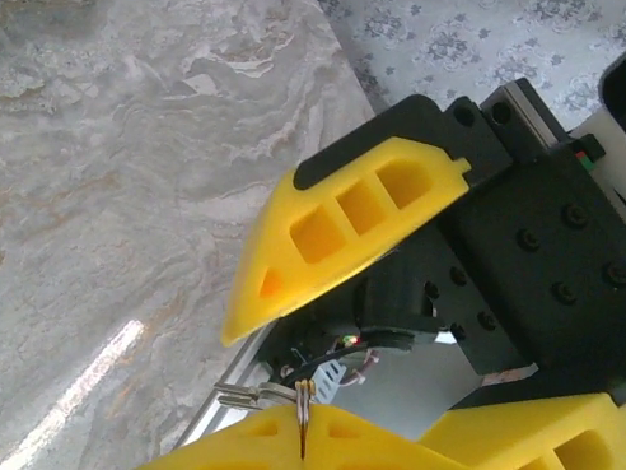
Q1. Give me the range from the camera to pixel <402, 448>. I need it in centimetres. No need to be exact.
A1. 7 cm

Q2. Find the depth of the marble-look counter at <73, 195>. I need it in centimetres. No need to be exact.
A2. 35 cm

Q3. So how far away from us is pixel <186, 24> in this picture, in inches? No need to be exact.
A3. 17 in

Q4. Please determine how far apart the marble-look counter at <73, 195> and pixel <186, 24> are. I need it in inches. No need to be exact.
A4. 8 in

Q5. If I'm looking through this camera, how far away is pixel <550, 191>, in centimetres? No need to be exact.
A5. 11 cm

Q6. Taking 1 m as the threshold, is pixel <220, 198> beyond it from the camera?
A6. no

